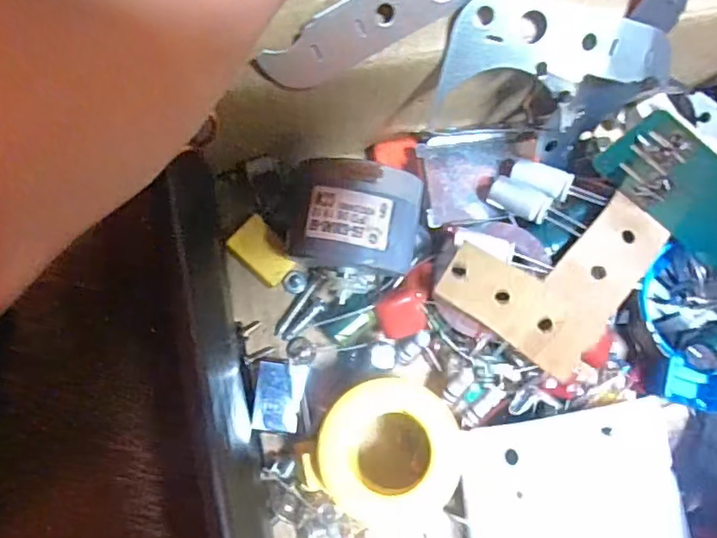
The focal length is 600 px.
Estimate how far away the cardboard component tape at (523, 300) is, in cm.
15.2
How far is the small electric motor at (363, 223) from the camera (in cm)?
15.1
